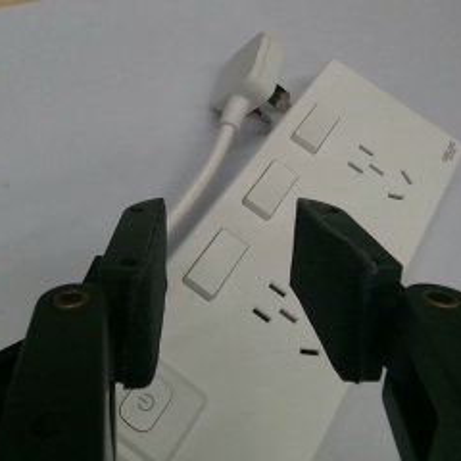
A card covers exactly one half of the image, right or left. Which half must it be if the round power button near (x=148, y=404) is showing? Right
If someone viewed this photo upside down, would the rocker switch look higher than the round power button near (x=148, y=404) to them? No
